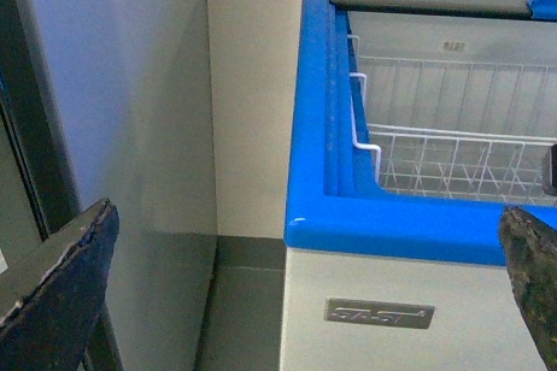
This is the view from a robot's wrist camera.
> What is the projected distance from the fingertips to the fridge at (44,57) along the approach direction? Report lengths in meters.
0.189 meters
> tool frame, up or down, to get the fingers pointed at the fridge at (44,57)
Down
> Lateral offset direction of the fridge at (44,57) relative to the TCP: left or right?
Left
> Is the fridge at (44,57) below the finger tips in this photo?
No
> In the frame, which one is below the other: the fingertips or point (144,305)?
Point (144,305)
